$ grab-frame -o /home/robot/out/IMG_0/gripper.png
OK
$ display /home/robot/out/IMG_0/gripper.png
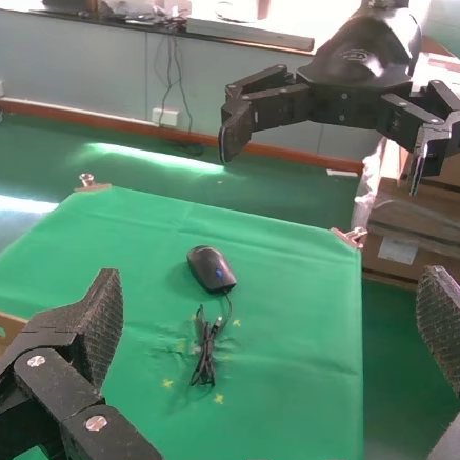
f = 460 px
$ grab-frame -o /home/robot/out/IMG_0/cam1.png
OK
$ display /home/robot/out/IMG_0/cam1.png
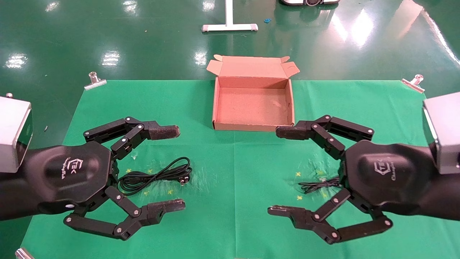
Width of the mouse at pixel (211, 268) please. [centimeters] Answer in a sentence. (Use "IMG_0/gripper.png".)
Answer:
The estimated width of the mouse at pixel (211, 268) is 5.8 centimeters.
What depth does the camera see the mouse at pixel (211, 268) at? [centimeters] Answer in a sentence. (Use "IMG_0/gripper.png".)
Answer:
The estimated depth of the mouse at pixel (211, 268) from the camera is 73.1 centimeters.
